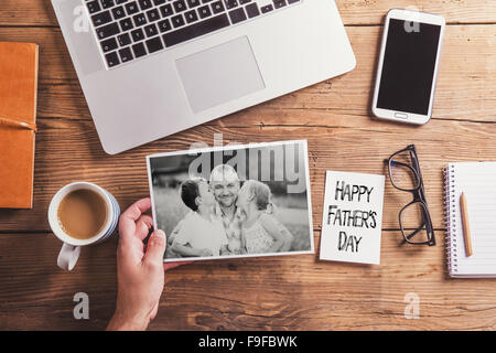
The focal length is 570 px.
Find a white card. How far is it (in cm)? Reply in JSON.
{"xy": [352, 217], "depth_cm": 77.3}
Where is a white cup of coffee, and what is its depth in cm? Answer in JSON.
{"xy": [82, 218], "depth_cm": 72.2}
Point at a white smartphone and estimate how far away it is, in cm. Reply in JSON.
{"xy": [408, 66], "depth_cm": 77.0}
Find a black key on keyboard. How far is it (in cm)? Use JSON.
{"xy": [196, 30], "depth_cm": 73.4}
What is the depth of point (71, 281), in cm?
77.5
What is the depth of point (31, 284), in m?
0.777
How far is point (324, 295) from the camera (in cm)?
78.0
